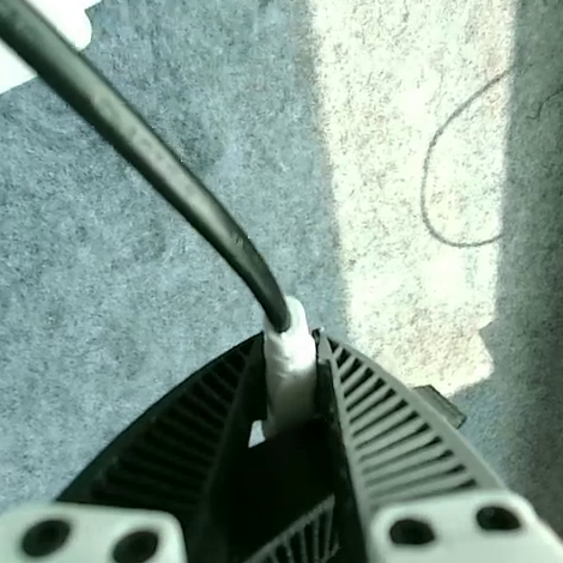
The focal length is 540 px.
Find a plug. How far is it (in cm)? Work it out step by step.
Pixel: (289, 377)
Opposite edges: (266, 366), (315, 367)
Size in pixels = sqrt((315 - 266)**2 + (367 - 366)**2) = 49 px
Real size ~ 1.1 cm
Distance from the camera = focal length * real size / size in pixels = 540 * 1.1 / 49 = 12.1 cm
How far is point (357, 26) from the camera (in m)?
0.235
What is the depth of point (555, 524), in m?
0.662
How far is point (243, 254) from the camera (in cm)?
9.7
